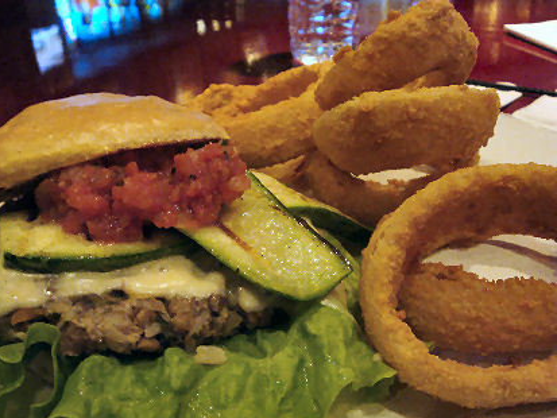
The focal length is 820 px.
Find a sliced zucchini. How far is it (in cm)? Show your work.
Position in the image: (76, 247)
Edge pixels: (0, 243), (189, 250)
Size in pixels = √((189 - 0)² + (250 - 243)²) = 189 px
Physical size ≈ 6.4 cm
Depth = focal length × physical size / size in pixels = 820 × 6.4 / 189 = 27.8 cm
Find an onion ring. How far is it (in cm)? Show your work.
Position in the image: (407, 128)
Edge pixels: (314, 140), (496, 116)
Size in pixels = √((496 - 314)² + (140 - 116)²) = 184 px
Physical size ≈ 7.1 cm
Depth = focal length × physical size / size in pixels = 820 × 7.1 / 184 = 31.6 cm
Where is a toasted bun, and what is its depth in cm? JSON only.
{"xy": [68, 142], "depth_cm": 27.9}
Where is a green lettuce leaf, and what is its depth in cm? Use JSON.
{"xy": [216, 394], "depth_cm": 27.4}
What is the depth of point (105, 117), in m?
0.287
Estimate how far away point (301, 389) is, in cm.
27.5
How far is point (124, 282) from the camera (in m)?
0.278
